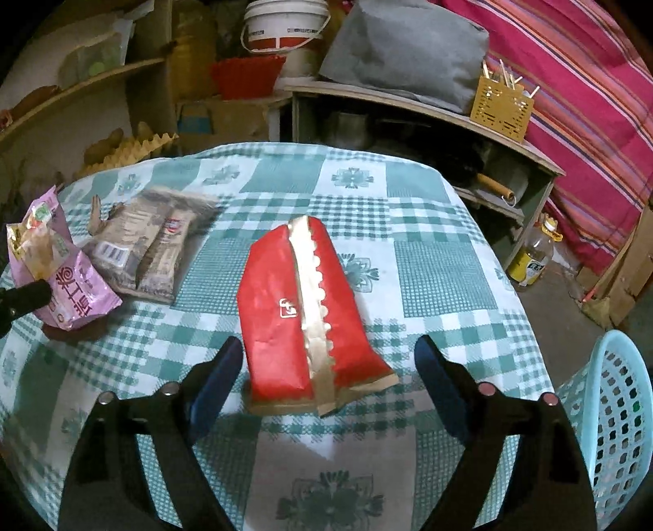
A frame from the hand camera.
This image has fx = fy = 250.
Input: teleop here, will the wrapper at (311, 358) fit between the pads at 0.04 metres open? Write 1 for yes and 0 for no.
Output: 0
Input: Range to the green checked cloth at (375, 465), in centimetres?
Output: 9 centimetres
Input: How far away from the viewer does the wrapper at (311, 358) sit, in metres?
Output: 0.11 metres
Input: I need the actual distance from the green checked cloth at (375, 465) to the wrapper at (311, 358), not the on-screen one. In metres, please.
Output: 0.07 metres
